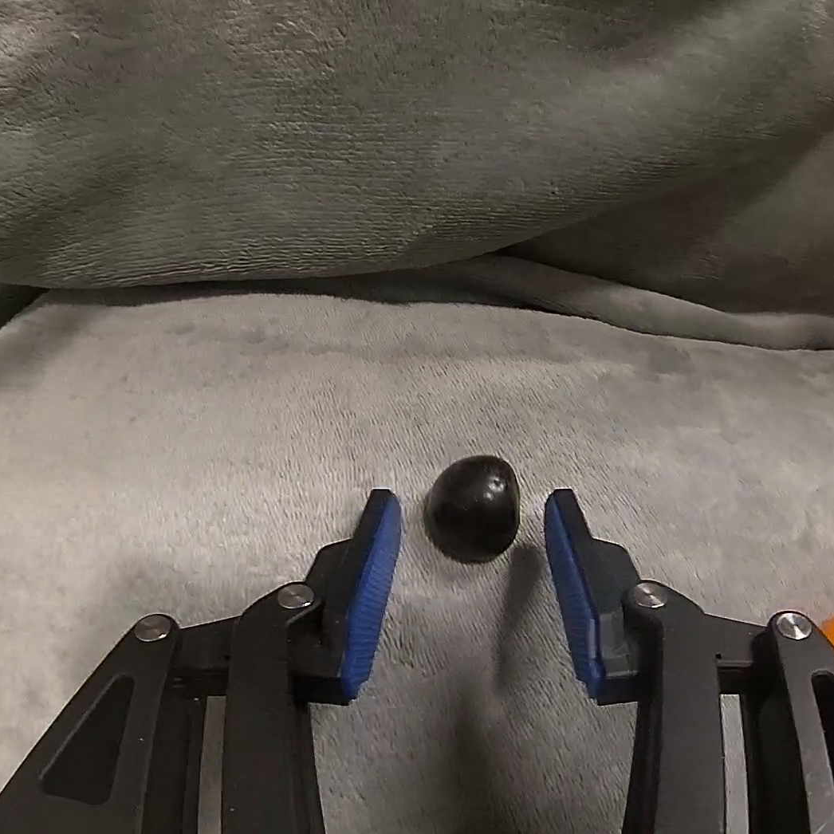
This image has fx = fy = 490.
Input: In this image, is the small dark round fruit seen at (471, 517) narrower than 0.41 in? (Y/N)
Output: N
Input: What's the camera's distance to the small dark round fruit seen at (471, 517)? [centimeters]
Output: 11.5 cm
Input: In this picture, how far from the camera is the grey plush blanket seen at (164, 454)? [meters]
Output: 0.117 m
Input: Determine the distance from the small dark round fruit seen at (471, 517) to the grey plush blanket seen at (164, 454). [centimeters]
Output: 8.7 cm
